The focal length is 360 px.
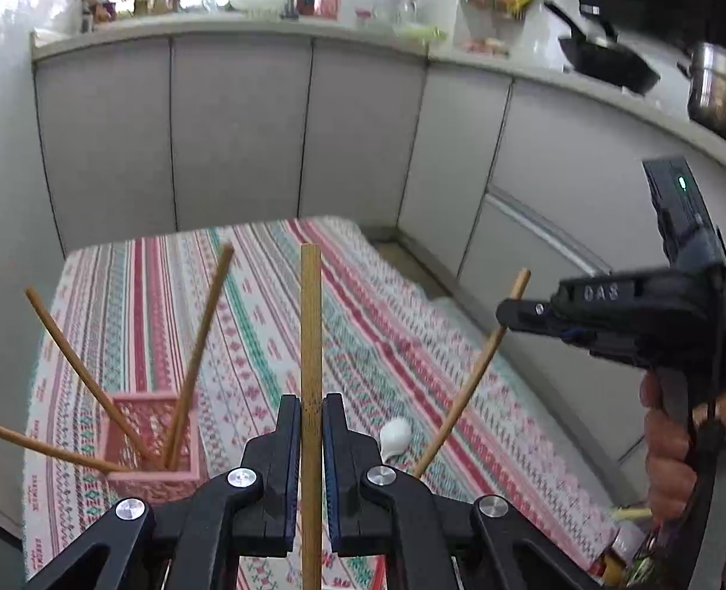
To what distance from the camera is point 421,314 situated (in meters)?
0.572

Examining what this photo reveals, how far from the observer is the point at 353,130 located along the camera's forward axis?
110.9 centimetres

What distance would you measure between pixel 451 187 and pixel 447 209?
7.5cm

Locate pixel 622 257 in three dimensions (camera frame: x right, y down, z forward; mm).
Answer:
(564, -87, 634)

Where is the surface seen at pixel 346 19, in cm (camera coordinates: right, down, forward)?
(-2.2, -126.5, 131.4)

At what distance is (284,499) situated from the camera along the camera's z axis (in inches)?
2.75

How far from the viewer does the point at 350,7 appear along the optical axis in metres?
1.279

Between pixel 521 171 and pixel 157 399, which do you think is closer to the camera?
pixel 157 399

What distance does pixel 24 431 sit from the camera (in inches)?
18.41

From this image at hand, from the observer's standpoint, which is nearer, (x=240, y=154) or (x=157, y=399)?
(x=157, y=399)

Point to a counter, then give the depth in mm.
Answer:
[229,24], 732 mm

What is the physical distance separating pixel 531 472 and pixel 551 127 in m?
0.758

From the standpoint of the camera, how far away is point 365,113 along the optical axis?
108.9cm

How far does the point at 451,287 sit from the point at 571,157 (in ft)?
1.995

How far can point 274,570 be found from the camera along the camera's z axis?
237mm

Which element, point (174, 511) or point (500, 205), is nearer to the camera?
point (174, 511)

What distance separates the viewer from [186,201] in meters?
0.994

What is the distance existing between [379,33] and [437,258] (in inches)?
42.02
